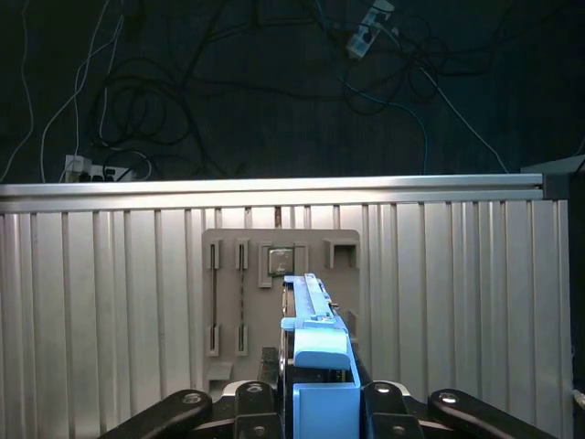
- Estimate the distance between the camera and the floor located at (x=138, y=101).
- About 1.3 m
- The grey fixture plate located at (x=233, y=275) — depth?
- About 0.5 m
- depth from camera for the ribbed metal table located at (x=111, y=303)
- About 0.5 m
- Pixel (x=150, y=52) or pixel (x=52, y=390): which one is nearer the camera?
- Pixel (x=52, y=390)
- What's the distance from my viewpoint to pixel (x=366, y=168)?
- About 1.4 m
- 2.7 m: is pixel (x=304, y=155) farther than that from the camera?
- No
- Can you see whether pixel (x=545, y=159) or pixel (x=22, y=401) is farther from the camera?
- Pixel (x=545, y=159)
